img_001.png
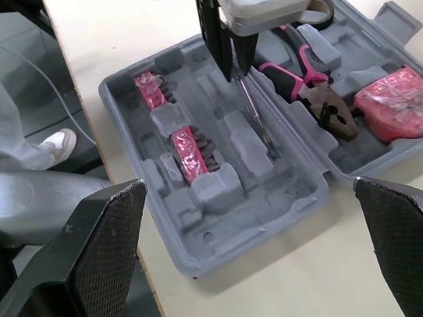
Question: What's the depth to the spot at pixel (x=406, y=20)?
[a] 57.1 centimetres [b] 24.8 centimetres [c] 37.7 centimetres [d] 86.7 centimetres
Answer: b

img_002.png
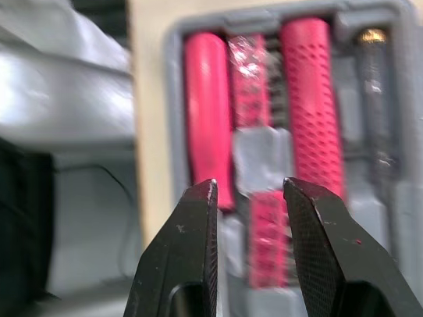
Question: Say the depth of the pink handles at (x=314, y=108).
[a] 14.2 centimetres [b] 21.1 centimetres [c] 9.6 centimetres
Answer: a

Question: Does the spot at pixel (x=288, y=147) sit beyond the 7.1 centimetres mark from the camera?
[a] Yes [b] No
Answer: a

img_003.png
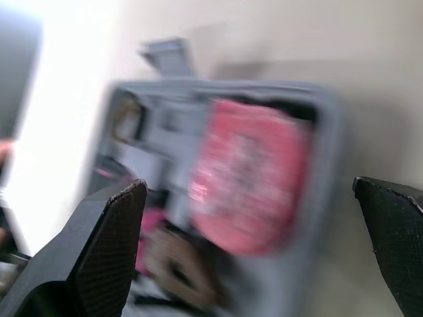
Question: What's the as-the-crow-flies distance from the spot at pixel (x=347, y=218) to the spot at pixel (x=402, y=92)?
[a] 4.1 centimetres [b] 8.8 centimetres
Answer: a

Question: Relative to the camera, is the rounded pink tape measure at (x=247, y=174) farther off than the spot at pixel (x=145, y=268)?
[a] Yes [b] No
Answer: b

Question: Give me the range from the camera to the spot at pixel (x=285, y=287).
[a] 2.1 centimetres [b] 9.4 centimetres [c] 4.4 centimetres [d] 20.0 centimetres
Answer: b

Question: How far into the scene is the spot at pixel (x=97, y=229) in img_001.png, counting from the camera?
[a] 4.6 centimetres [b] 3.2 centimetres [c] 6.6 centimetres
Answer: c

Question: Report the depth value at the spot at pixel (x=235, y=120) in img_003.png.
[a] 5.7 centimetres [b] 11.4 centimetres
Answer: b

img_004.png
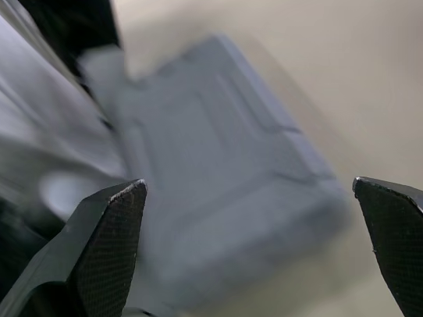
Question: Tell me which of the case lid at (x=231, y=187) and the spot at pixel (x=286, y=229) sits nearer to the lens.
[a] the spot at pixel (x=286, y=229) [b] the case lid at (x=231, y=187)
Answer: a

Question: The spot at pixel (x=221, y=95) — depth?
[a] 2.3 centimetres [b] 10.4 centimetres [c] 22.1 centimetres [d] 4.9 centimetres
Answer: c

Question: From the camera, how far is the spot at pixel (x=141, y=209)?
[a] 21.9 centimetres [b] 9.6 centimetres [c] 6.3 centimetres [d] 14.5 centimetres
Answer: b

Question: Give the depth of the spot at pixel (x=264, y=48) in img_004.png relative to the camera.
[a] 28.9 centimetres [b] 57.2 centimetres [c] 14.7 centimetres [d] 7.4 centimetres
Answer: a

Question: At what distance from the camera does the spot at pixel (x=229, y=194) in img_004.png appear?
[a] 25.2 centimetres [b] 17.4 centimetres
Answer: b

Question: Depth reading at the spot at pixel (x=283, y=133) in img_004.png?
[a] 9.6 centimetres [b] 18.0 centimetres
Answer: b

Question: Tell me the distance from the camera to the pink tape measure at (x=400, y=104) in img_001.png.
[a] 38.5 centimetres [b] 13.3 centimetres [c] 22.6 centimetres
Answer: c

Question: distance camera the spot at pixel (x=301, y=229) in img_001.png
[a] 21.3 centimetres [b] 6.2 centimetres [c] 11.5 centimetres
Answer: a

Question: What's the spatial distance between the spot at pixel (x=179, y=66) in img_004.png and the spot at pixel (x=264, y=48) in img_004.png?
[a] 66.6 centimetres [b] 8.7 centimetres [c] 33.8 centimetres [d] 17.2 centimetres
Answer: b

